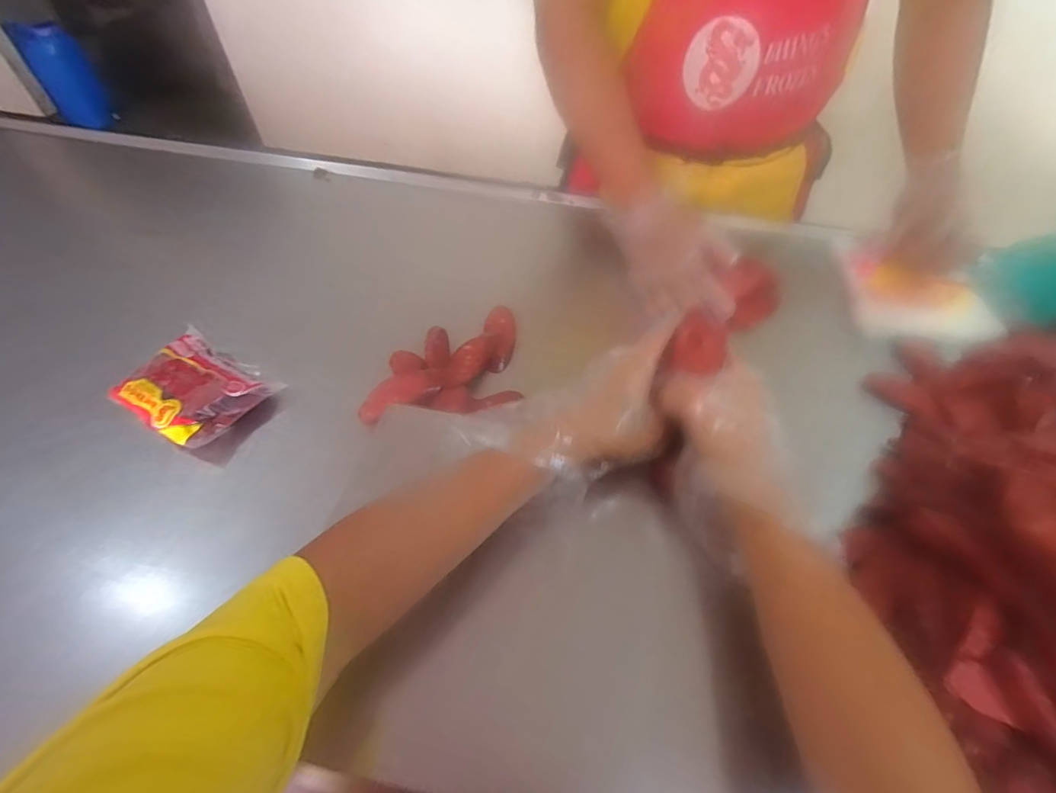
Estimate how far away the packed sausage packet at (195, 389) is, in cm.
54.4
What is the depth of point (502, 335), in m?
0.612
